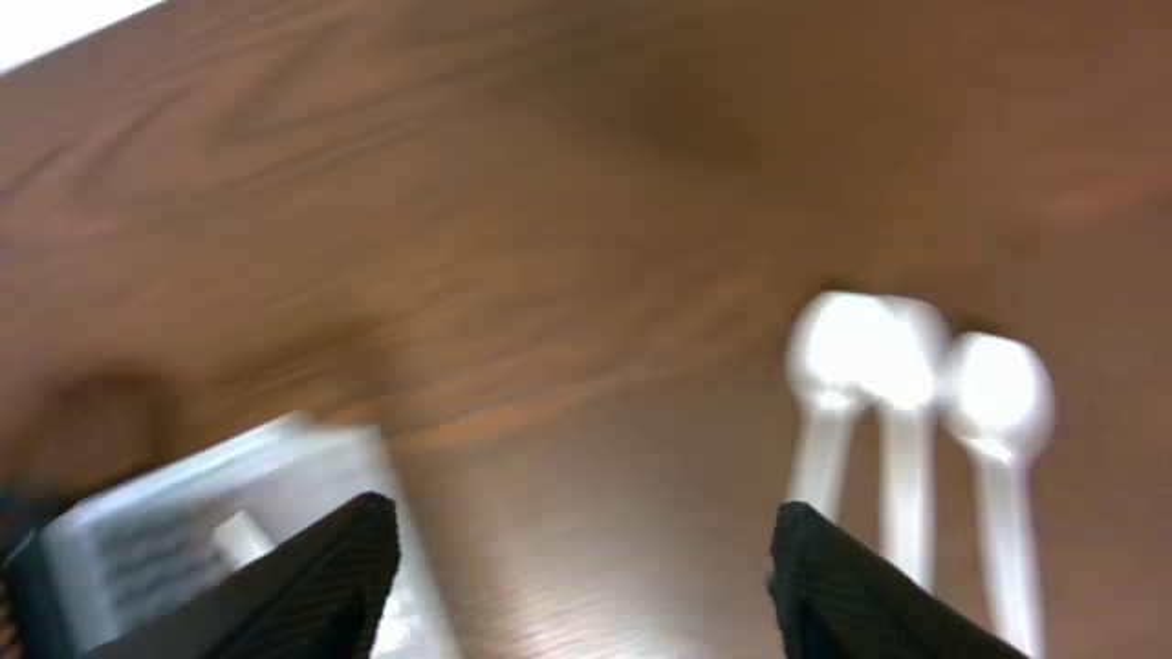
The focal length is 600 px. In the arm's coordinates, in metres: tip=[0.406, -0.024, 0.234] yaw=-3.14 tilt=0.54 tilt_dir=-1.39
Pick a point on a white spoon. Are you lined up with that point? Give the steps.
White spoon: pixel (995, 376)
Going straight down, the gripper lands at: (627, 435)
Gap right in the image ≈ 0.196 m
Gap up in the image ≈ 0.034 m
Image right, in the arm's axes = (cos(yaw), sin(yaw)) = (cos(-3.14), sin(-3.14)) = (-1.000, -0.002)
Image up, in the arm's axes = (-sin(yaw), cos(yaw)) = (0.002, -1.000)
Move = gap right · image right + gap up · image up = 0.196 · (-1.000, -0.002) + 0.034 · (0.002, -1.000) = (-0.196, -0.034) m
New position = tip + move = (0.406, -0.024) + (-0.196, -0.034) = (0.210, -0.058) m
Distance to move = √((-0.196)² + (-0.034)²) = 0.199 m
Lined up (within 0.02 m)? 0.199 ≥ 0.02, so no
